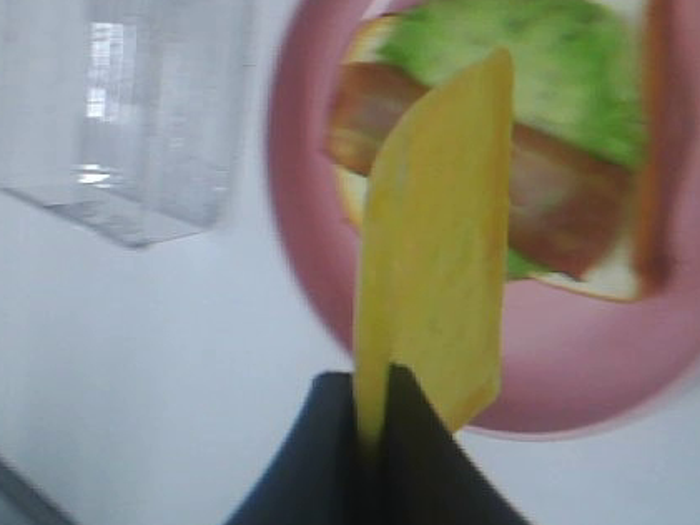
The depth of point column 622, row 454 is twelve inches.
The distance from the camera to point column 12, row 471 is twenty-three inches.
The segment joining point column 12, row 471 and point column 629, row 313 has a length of eighteen inches.
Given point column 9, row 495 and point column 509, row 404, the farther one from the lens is point column 9, row 495.
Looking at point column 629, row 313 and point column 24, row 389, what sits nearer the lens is point column 629, row 313.
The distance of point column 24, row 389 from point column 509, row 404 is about fourteen inches.
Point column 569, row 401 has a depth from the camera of twelve inches.
